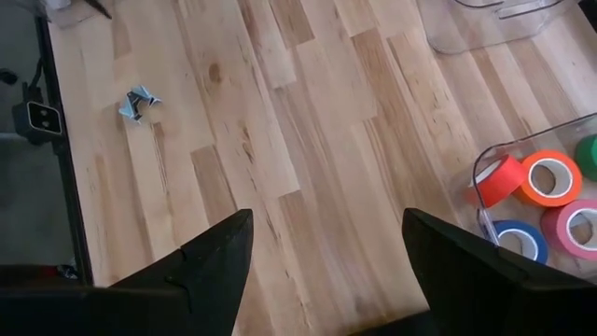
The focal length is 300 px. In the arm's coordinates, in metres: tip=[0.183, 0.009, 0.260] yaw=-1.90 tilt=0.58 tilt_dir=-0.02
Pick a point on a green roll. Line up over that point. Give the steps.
Green roll: at (583, 150)
Going straight down, the gripper lands at: (355, 225)
Error right in the picture ≈ 0.255 m
Error up in the picture ≈ 0.083 m
Picture right, in the arm's axes = (cos(yaw), sin(yaw)) = (cos(-1.90), sin(-1.90)) = (-0.323, -0.946)
Picture up, in the arm's axes = (-sin(yaw), cos(yaw)) = (0.946, -0.323)
Move = error right × picture right + error up × picture up = 0.255 × (-0.323, -0.946) + 0.083 × (0.946, -0.323) = (-0.004, -0.268) m
Goal = tip + move = (0.183, 0.009) + (-0.004, -0.268) = (0.179, -0.259) m
Length of the move = √((-0.004)² + (-0.268)²) = 0.268 m
Lined up to begin with (within 0.02 m)? 0.268 ≥ 0.02, so no
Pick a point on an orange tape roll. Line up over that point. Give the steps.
Orange tape roll: at (552, 160)
Going straight down, the gripper lands at: (355, 225)
Error right in the picture ≈ 0.215 m
Error up in the picture ≈ 0.070 m
Picture right, in the arm's axes = (cos(yaw), sin(yaw)) = (cos(-1.90), sin(-1.90)) = (-0.323, -0.946)
Picture up, in the arm's axes = (-sin(yaw), cos(yaw)) = (0.946, -0.323)
Move = error right × picture right + error up × picture up = 0.215 × (-0.323, -0.946) + 0.070 × (0.946, -0.323) = (-0.003, -0.226) m
Goal = tip + move = (0.183, 0.009) + (-0.003, -0.226) = (0.180, -0.217) m
Length of the move = √((-0.003)² + (-0.226)²) = 0.226 m
Lined up to begin with (within 0.02 m)? 0.226 ≥ 0.02, so no
